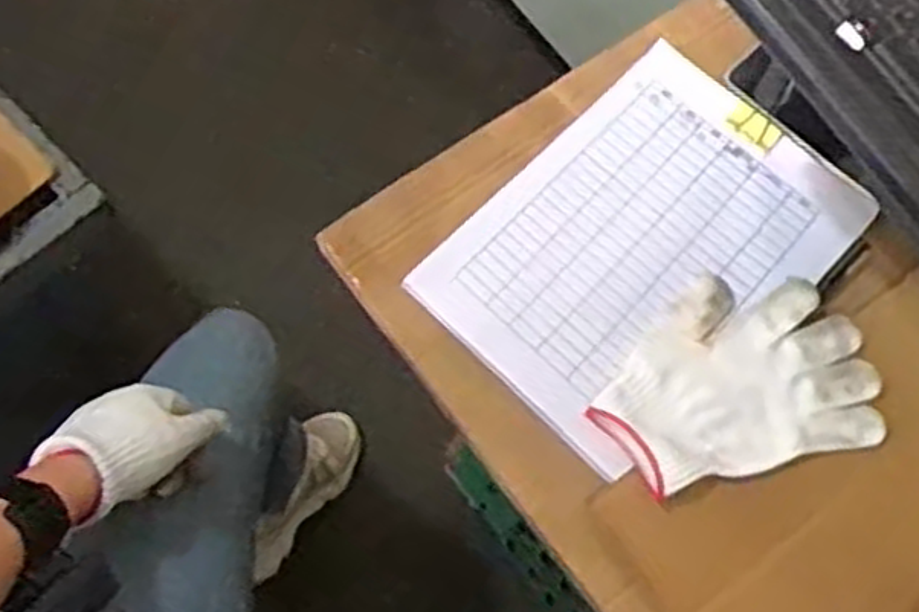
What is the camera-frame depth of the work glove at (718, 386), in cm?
67.0
